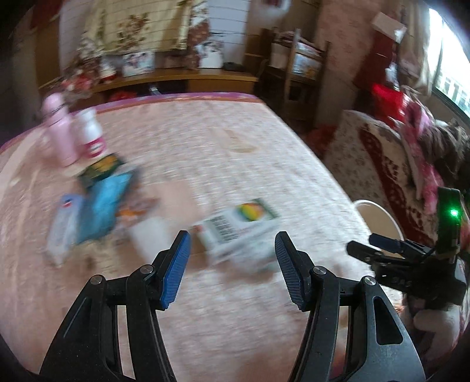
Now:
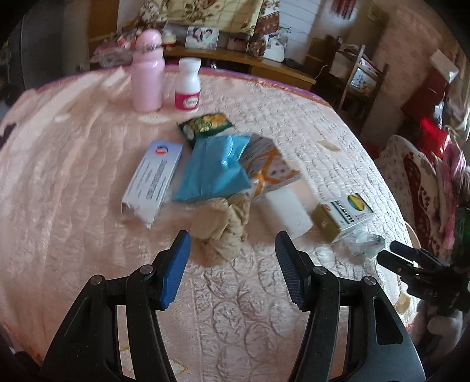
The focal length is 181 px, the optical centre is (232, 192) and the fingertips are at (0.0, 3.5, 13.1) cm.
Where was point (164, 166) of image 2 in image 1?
[69, 216]
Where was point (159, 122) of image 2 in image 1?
[74, 173]
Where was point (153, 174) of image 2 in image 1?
[62, 225]
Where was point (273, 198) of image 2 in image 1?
[136, 231]
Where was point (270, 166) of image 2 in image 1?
[133, 200]
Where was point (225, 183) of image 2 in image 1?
[97, 225]
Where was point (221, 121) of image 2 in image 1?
[111, 162]
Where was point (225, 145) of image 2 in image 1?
[102, 188]
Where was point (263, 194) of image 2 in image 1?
[130, 228]
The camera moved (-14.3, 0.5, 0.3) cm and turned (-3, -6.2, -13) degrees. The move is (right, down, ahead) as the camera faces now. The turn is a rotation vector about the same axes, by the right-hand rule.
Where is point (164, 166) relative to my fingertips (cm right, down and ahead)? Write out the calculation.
Match in image 1: (69, 216)
Lens distortion: too large to triangulate
Depth: about 20.7 cm
Right of the camera: about -8.3 cm
Down from the camera: about -3.1 cm
From the fingertips = (right, down, depth) - fingertips = (-8.3, -3.1, 20.7) - (0.0, 3.5, 13.1) = (-8.3, -6.6, 7.6) cm
Would closing now pinch that exact spot? no
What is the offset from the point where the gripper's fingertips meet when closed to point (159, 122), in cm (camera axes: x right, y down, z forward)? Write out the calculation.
Match in image 1: (74, 173)
Lens distortion: too large to triangulate
Depth: about 29.0 cm
Right of the camera: about -13.2 cm
Down from the camera: about -12.5 cm
From the fingertips = (right, down, depth) - fingertips = (-13.2, -12.5, 29.0) - (0.0, 3.5, 13.1) = (-13.2, -16.0, 15.9) cm
Would closing now pinch that exact spot? no
